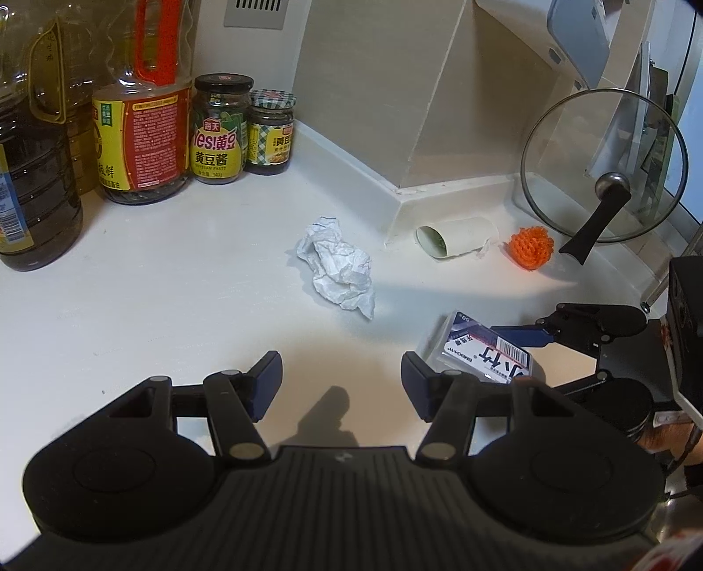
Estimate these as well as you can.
1. Distance of point (441, 119) from camera < 40 cm?
yes
2. From where this photo was taken, how far away is the crumpled white tissue? Tell me briefly. It may not be in the frame, in which case answer "missing".
It's roughly 25.7 cm from the lens.
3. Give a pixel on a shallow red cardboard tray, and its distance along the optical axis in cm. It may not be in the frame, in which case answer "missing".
missing
4. i need the depth for point (498, 374)
Tell me briefly.
Somewhere near 21.2 cm.
